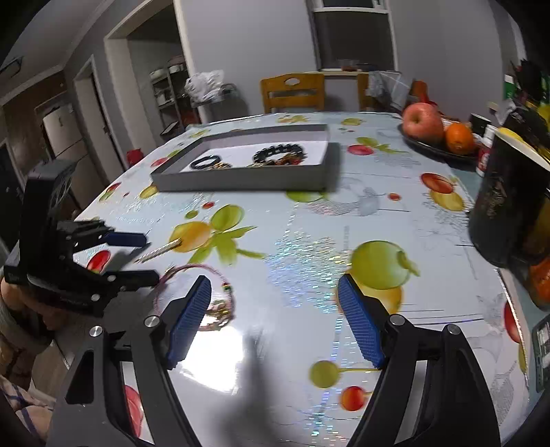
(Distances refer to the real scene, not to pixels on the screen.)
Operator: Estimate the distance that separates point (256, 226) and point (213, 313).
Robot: 105mm.
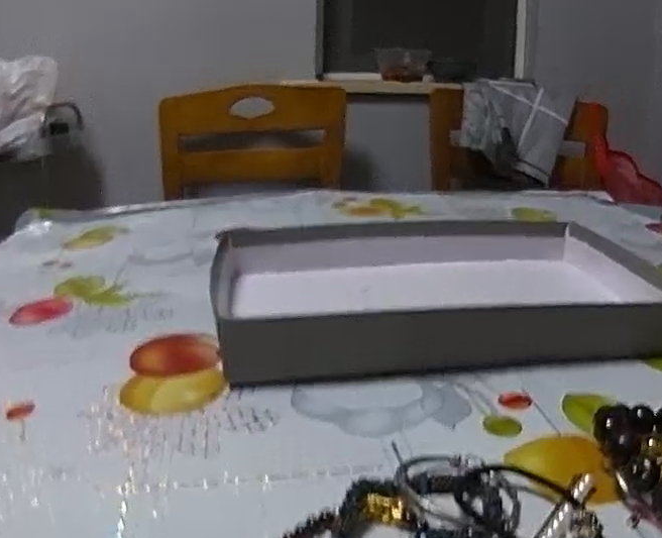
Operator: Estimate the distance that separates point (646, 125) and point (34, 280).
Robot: 1585mm.
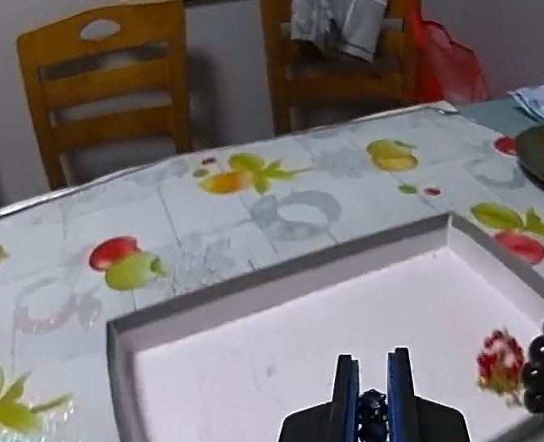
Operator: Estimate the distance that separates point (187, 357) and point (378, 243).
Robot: 174mm.
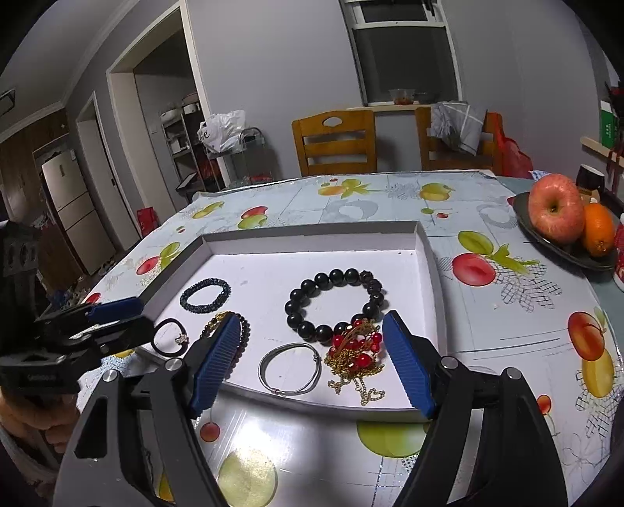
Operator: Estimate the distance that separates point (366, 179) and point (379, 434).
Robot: 468mm.
